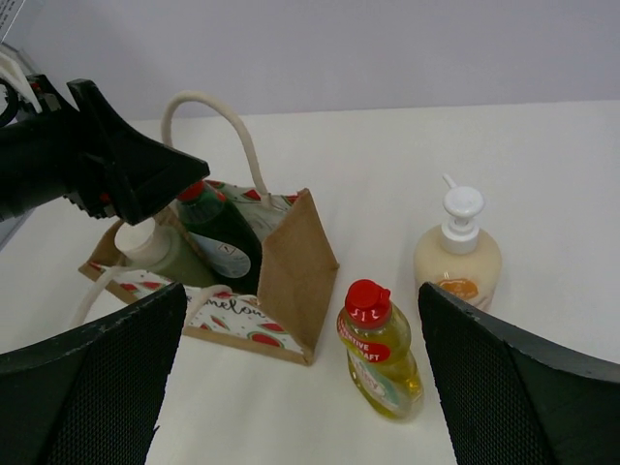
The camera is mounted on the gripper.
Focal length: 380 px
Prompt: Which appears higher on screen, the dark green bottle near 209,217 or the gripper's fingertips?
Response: the dark green bottle near 209,217

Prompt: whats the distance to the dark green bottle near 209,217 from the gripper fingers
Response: 26.0 cm

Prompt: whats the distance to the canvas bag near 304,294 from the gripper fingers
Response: 27.6 cm

